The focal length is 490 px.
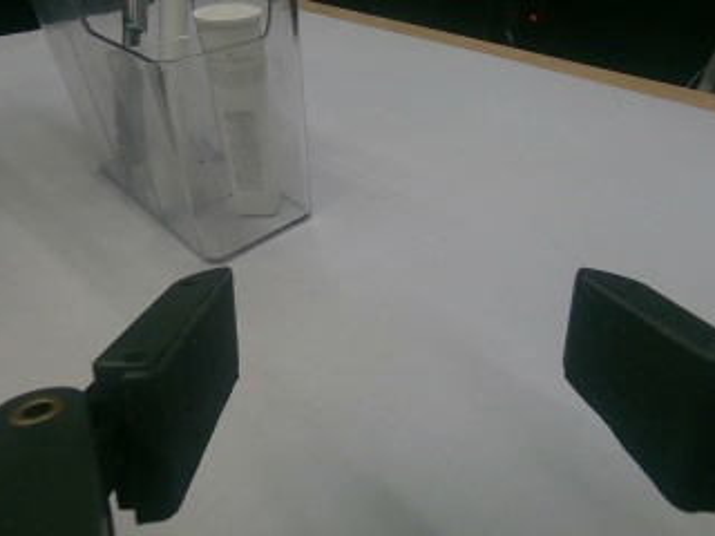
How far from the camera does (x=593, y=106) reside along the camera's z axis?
0.35 metres

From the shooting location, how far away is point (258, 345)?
0.580 ft

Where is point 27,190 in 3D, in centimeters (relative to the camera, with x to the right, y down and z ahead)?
(-17.8, -4.2, 25.8)

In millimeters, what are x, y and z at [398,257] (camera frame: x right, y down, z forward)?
(18, -4, 216)

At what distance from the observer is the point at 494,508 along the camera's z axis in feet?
0.43

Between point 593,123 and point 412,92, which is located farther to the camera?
point 412,92

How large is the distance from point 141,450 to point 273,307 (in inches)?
5.14

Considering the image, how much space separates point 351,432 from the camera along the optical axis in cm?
15.0

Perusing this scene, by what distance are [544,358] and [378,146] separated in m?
0.17

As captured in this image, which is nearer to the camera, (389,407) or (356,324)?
(389,407)

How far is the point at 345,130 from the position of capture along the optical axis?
0.31 m

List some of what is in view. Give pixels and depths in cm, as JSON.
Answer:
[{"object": "organiser", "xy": [155, 190], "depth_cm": 21.1}, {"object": "tube", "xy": [237, 112], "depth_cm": 18.0}]

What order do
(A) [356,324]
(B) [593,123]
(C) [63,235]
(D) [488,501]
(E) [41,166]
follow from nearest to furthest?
(D) [488,501] → (A) [356,324] → (C) [63,235] → (E) [41,166] → (B) [593,123]

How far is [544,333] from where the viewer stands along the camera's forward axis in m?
0.18

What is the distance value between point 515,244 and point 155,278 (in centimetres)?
16.0

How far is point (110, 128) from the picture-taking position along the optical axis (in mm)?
215

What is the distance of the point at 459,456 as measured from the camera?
0.14 metres

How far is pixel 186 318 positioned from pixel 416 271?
0.15 meters
